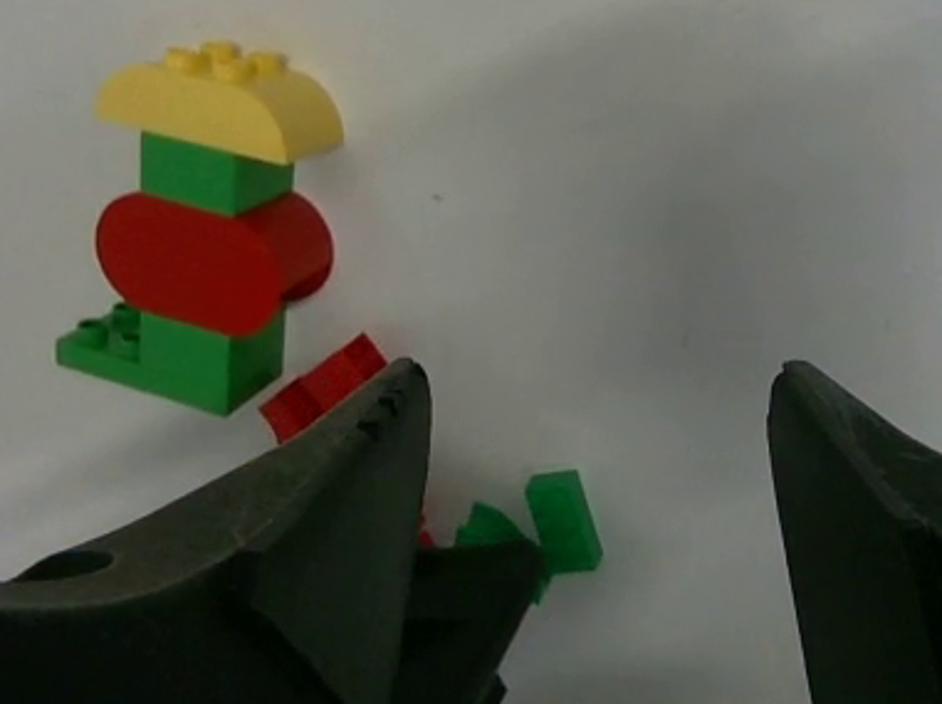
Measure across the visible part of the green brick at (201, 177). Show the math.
Physical span ≈ 3.8 cm
Opposite edges: (143, 163), (277, 195)
Span in pixels = √((277 − 143)² + (195 − 163)²) = 138 px
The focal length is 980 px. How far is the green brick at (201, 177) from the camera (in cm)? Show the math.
Distance from the camera = focal length × physical span / span in pixels = 980 × 3.8 / 138 = 27.0 cm
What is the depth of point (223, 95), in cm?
26.6
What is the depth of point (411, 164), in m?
0.292
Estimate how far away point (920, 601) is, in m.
0.078
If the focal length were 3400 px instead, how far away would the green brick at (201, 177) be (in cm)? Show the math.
Distance from the camera = focal length × physical span / span in pixels = 3400 × 3.8 / 138 = 93.6 cm
